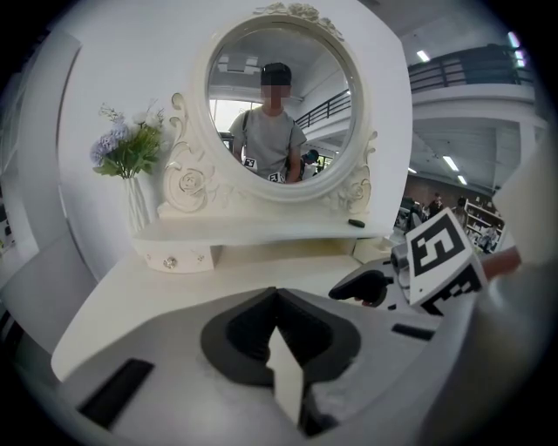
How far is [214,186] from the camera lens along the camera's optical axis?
1.009 feet

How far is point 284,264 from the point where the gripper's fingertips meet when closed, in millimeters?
224

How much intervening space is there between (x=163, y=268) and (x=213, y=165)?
0.263m

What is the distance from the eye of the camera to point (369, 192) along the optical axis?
0.426m

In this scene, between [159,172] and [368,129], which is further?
[368,129]

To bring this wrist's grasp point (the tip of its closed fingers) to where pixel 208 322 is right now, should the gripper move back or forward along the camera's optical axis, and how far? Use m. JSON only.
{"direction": "back", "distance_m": 0.061}

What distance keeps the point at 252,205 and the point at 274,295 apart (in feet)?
0.941

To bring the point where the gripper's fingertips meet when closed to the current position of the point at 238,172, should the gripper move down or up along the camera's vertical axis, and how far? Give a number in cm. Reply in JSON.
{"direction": "up", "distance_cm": 17.7}

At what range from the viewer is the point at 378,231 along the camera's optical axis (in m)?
0.349

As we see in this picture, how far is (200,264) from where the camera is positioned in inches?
9.97

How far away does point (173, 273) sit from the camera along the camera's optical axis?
0.237 meters

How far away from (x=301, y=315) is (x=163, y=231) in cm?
32.5

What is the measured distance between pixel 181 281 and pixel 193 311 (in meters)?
0.244

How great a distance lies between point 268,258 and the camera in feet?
1.127

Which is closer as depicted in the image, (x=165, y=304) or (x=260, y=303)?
(x=260, y=303)

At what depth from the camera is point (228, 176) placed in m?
0.303

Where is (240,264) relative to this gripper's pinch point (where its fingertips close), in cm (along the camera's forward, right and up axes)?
(19.9, -9.9, -5.1)

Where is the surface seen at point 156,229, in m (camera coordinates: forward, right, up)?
(0.246, -0.285, -0.017)

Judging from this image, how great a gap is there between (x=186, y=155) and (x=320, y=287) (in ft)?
1.418

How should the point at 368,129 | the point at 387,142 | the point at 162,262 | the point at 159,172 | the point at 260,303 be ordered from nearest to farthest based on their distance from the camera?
the point at 260,303 → the point at 162,262 → the point at 159,172 → the point at 368,129 → the point at 387,142

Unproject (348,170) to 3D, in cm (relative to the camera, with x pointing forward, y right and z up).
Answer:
(36.4, 22.1, 16.2)

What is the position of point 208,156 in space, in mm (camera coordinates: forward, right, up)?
(270, -161, 155)

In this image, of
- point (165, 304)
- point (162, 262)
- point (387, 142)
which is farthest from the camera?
point (387, 142)

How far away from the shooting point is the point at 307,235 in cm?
29.3

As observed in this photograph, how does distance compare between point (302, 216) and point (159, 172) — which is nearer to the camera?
point (159, 172)

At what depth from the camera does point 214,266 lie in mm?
273

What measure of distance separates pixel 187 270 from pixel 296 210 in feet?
1.066
